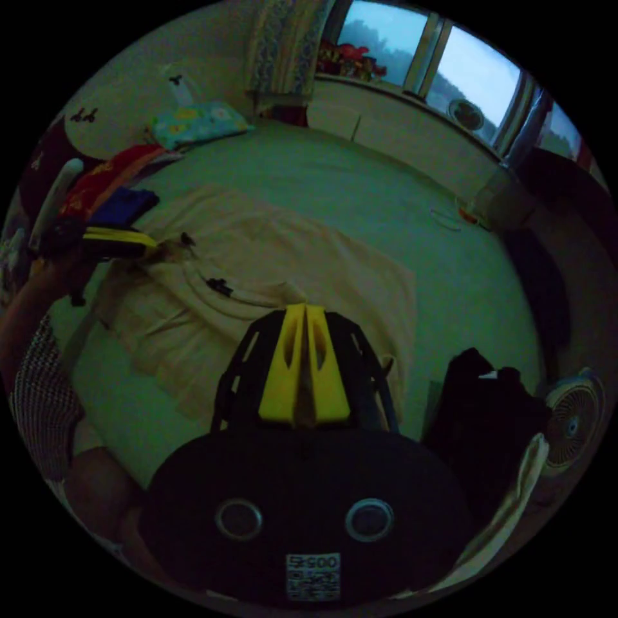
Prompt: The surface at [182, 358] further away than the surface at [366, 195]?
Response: No

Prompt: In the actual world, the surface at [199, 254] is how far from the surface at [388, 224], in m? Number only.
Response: 0.550

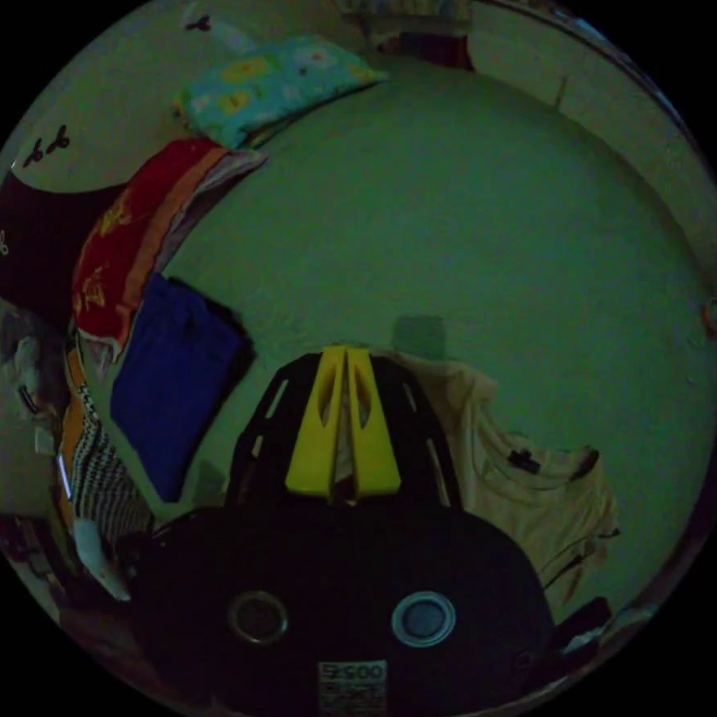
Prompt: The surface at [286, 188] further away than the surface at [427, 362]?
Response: Yes

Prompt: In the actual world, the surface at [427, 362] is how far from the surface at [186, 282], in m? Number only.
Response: 0.547

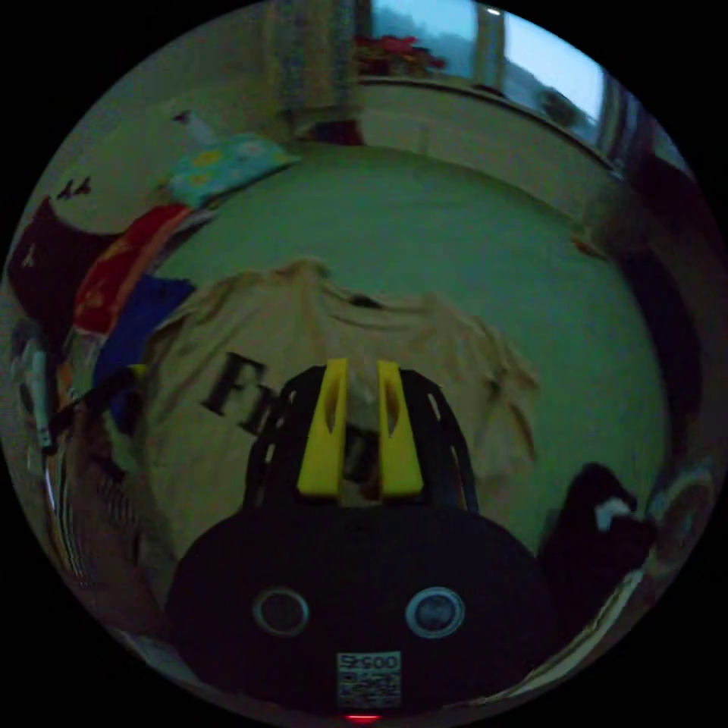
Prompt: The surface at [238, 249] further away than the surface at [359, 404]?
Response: Yes

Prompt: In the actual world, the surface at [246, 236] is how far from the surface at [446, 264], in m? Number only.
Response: 0.621

